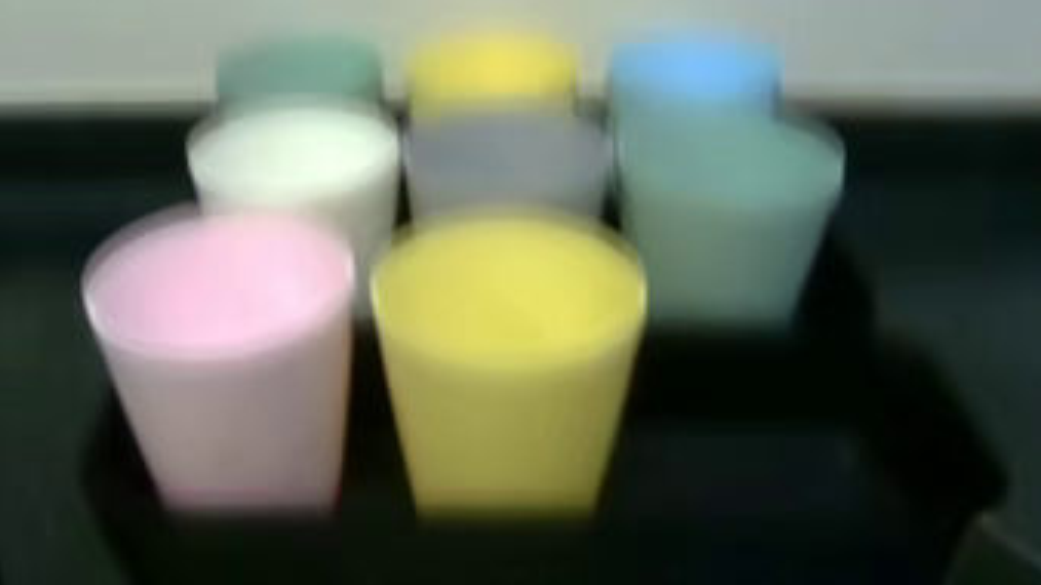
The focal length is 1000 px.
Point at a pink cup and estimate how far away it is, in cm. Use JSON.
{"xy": [217, 294], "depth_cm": 32.4}
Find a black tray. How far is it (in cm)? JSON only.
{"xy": [805, 472], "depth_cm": 33.6}
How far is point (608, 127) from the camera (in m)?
0.423
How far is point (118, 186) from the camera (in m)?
0.539
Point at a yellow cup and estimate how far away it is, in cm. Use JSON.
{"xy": [506, 287], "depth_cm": 30.3}
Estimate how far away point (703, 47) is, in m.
0.473
